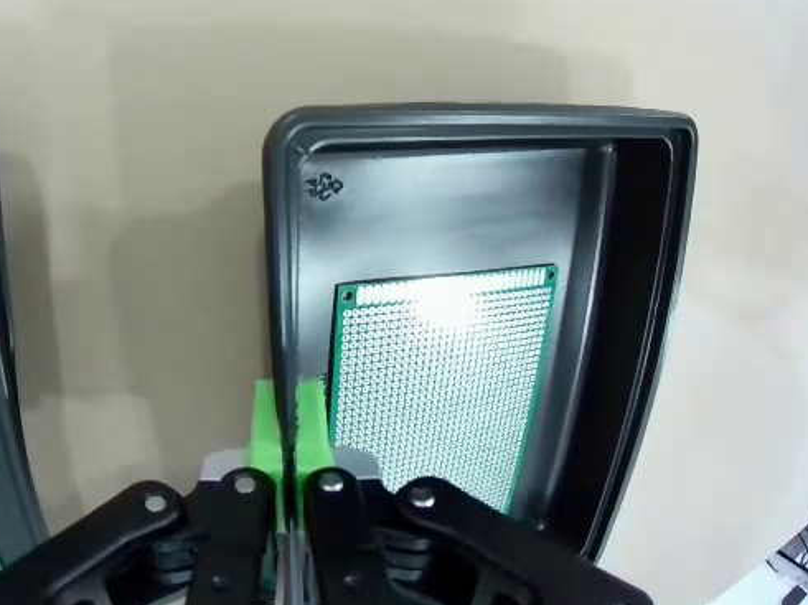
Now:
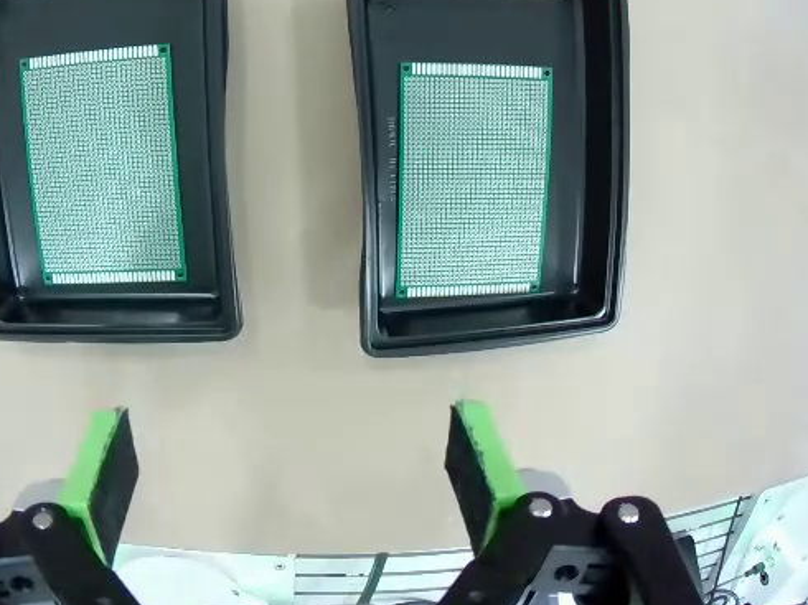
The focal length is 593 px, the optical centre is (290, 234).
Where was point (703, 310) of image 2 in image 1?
[676, 493]
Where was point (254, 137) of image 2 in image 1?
[89, 422]
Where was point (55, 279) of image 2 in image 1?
out of view
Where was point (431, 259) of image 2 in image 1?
hidden
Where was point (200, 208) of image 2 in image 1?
[18, 524]
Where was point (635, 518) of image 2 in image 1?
on the gripper
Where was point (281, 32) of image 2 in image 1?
[122, 245]
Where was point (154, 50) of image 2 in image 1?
out of view
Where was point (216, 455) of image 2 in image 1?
out of view
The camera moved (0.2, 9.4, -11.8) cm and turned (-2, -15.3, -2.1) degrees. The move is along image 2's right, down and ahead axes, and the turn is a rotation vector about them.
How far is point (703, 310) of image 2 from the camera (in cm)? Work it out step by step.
In image 1: (676, 493)
Lens distortion: too large to triangulate
Depth ≈ 31.1 cm
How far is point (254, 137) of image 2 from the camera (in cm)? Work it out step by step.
In image 1: (89, 422)
Lens distortion: too large to triangulate
Depth ≈ 28.6 cm
